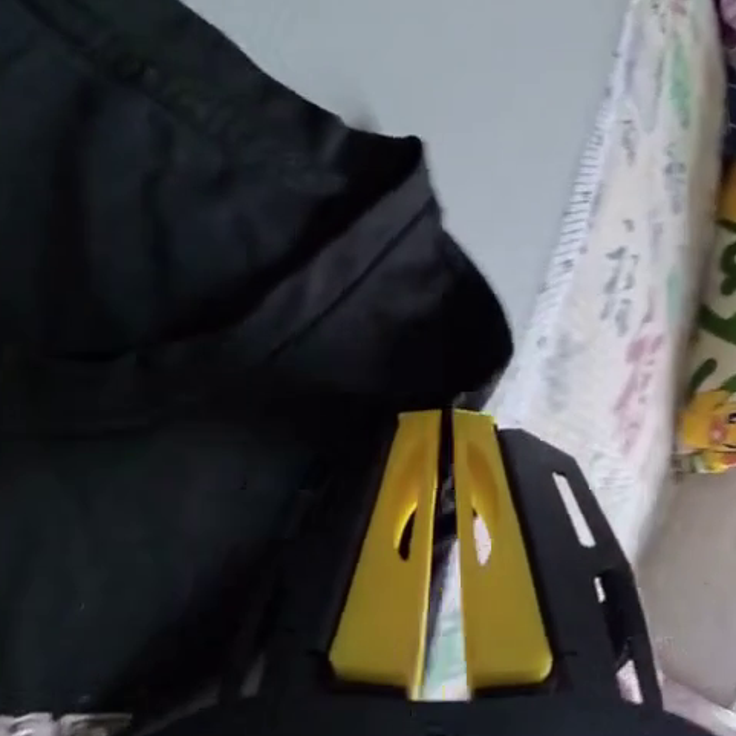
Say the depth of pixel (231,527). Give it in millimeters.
around 156 mm
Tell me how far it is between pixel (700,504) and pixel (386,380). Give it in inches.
around 64.8 in
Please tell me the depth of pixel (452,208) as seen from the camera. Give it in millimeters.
around 209 mm
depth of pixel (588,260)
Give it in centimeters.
around 35.7 cm
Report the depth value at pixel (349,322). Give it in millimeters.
around 172 mm
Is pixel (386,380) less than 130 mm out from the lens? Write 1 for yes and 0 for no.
0
